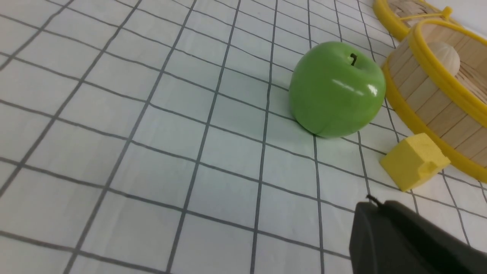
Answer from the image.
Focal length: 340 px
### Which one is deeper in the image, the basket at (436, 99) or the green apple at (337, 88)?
the basket

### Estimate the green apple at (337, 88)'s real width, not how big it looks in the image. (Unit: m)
approximately 0.078 m

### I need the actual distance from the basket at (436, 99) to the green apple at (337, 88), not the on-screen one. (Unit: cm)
approximately 15.1 cm

